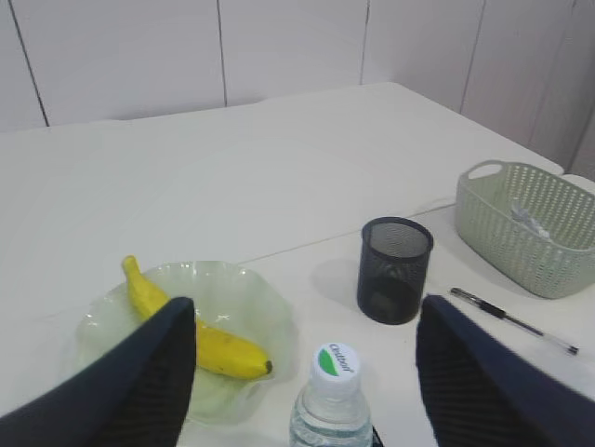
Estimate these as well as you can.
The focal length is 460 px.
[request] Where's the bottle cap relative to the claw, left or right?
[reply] Right.
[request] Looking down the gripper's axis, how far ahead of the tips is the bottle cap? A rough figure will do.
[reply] 0.14 metres.
